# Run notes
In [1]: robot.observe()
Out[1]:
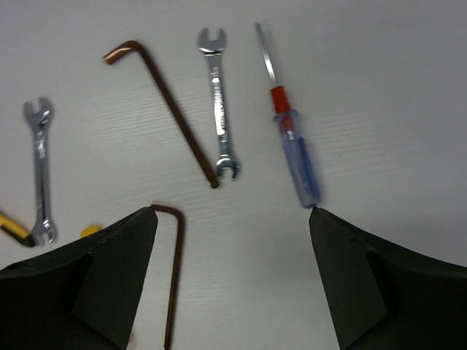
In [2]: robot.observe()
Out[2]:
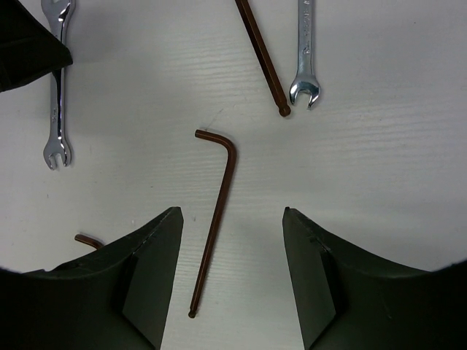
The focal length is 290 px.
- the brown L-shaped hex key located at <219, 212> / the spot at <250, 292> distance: 6.5 centimeters.
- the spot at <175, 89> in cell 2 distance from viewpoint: 21.4 centimeters.
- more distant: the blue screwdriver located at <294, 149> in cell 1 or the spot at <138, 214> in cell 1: The blue screwdriver located at <294, 149> in cell 1.
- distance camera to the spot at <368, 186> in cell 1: 23.5 centimeters.
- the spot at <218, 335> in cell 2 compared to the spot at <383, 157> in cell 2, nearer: The spot at <383, 157> in cell 2.
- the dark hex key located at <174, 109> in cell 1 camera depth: 25.5 centimeters.
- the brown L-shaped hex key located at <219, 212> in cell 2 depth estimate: 21.1 centimeters.
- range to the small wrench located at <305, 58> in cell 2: 19.1 centimeters.
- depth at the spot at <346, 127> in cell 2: 19.0 centimeters.
